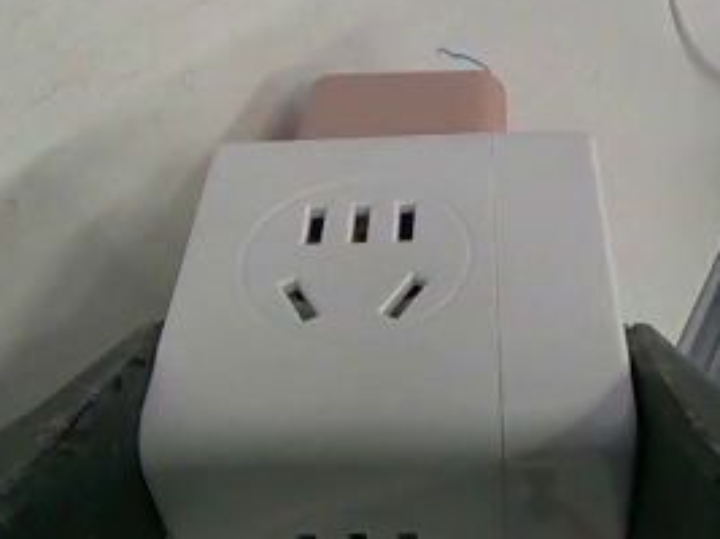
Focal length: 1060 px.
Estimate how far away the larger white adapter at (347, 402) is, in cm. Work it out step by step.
Physical span ≈ 5.7 cm
Edges: (146, 405), (631, 399)
Span in pixels = √((631 - 146)² + (405 - 399)²) = 485 px
Depth = focal length × physical span / span in pixels = 1060 × 5.7 / 485 = 12.5 cm
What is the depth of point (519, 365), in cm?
12.5
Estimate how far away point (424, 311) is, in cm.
13.1
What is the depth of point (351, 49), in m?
0.24
